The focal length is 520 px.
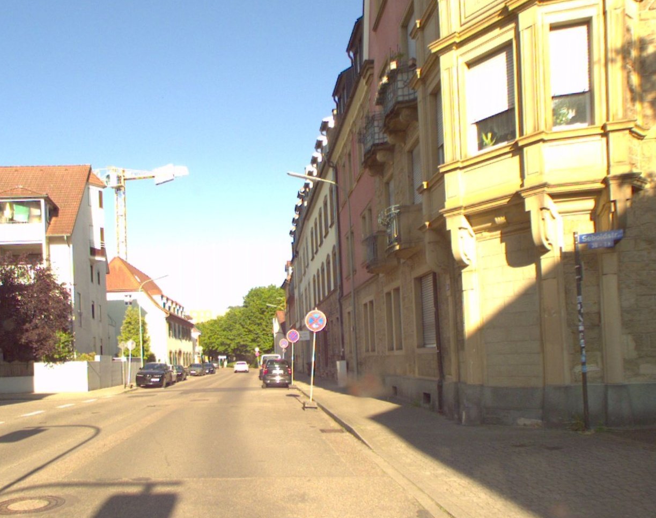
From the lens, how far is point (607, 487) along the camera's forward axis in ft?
19.8

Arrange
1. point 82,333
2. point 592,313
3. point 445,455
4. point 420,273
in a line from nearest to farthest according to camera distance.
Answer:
point 445,455 < point 592,313 < point 420,273 < point 82,333

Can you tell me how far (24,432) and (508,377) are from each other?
11.6 meters

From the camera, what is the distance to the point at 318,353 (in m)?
36.5

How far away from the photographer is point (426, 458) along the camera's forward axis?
26.2ft

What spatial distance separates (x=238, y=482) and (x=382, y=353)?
11635mm

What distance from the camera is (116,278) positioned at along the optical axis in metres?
54.7

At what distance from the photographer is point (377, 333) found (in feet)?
60.9

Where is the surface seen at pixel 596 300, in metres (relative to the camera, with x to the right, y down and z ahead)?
(4.46, 0.79, 9.86)

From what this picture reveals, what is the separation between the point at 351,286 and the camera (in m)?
21.7

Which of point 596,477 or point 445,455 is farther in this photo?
point 445,455

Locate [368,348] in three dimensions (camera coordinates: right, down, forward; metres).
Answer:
(1.45, 3.46, 20.43)

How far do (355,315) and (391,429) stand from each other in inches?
469

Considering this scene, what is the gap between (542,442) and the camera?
8489 millimetres

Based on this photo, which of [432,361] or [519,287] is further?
[432,361]

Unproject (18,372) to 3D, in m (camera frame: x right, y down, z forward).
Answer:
(-17.07, 5.96, 25.72)

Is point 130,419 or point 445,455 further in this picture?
point 130,419

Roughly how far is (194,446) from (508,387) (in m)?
5.98

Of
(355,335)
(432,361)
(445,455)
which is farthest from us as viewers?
(355,335)

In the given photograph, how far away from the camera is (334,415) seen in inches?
510

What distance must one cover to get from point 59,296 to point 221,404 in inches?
592

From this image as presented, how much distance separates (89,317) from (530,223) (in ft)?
106

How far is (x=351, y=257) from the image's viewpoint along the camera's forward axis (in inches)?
864
